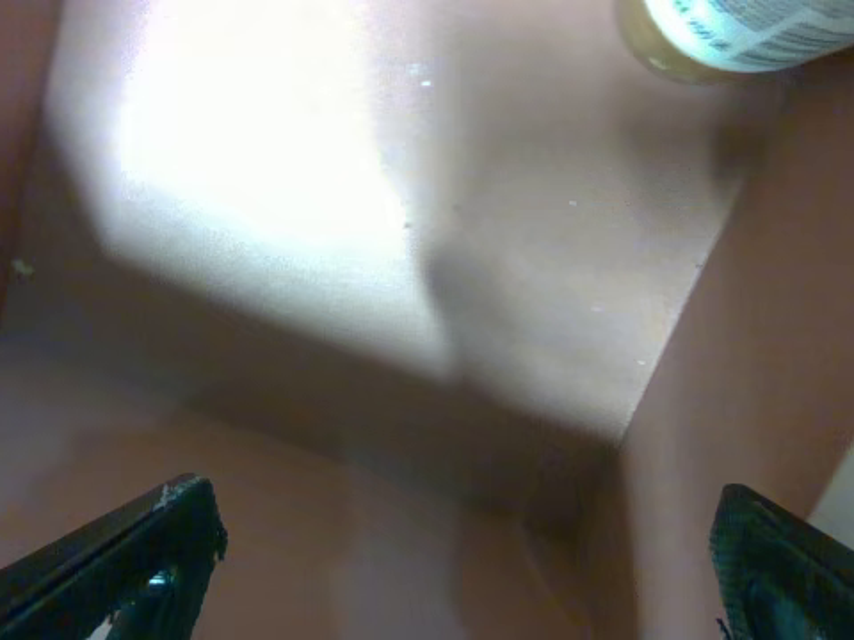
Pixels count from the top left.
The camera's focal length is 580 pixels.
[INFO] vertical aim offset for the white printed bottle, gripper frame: Up: 7.4 centimetres.
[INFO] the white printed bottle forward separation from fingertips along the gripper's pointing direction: 6.4 centimetres.
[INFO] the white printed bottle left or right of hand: Right.
